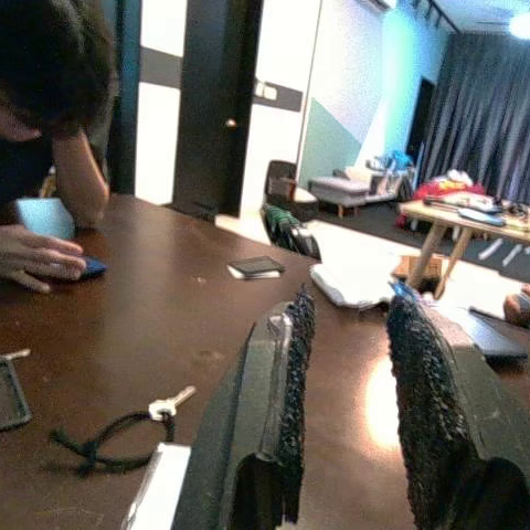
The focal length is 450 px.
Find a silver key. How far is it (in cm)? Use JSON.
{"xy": [160, 405], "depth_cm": 38.3}
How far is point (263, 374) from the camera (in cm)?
7.6
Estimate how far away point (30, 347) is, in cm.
44.4
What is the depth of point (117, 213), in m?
0.951
